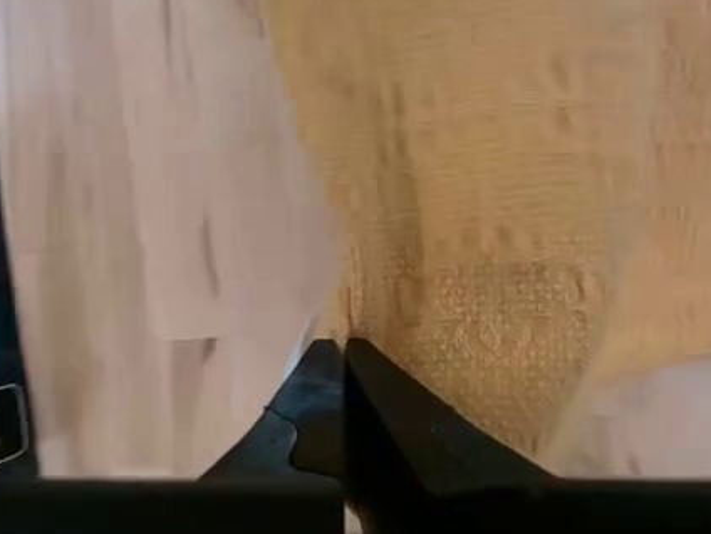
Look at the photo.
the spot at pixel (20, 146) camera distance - 11.9 in
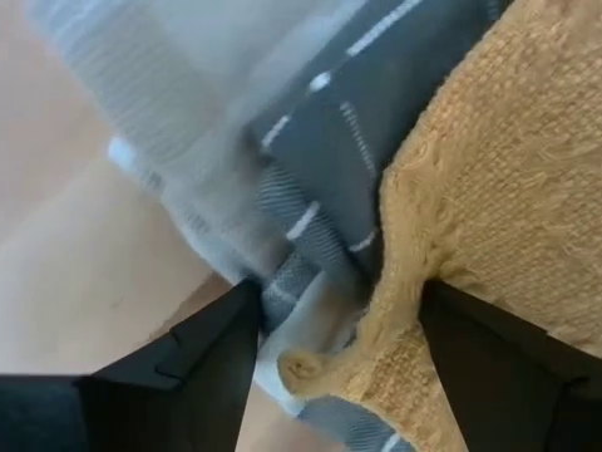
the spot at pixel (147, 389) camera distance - 1.8 in
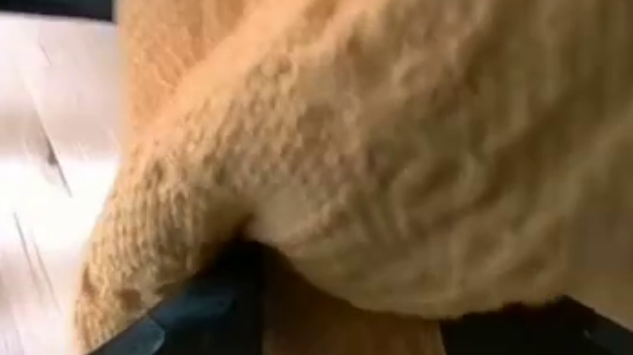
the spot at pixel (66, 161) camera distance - 10.7 in
